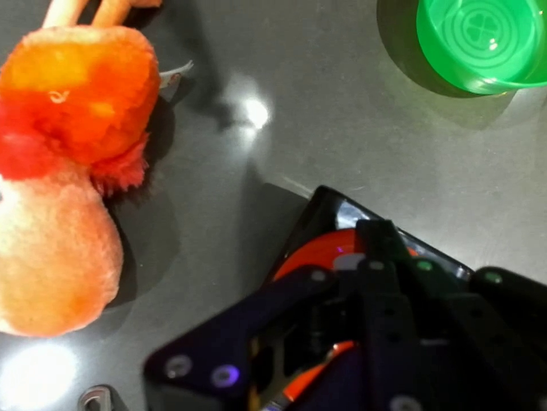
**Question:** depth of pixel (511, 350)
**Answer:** 0.081 m

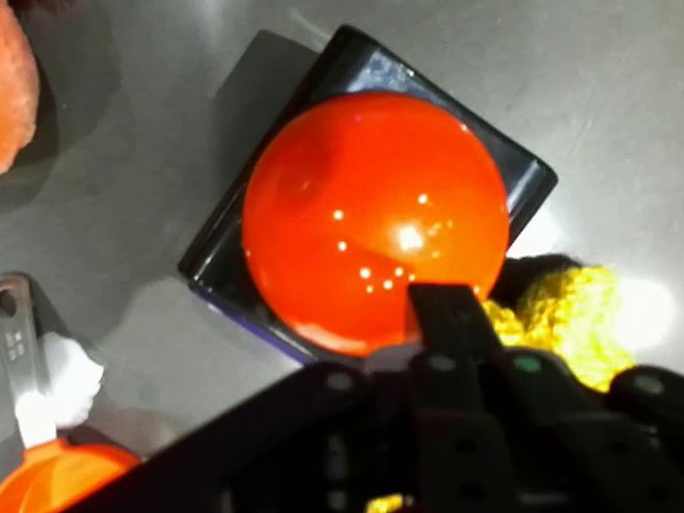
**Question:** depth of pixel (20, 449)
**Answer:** 0.331 m

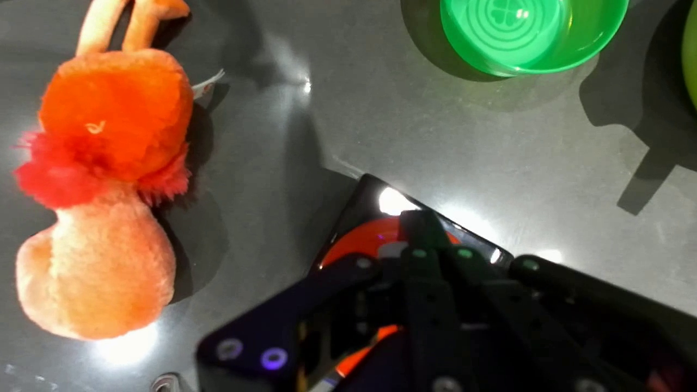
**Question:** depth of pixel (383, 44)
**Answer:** 0.291 m

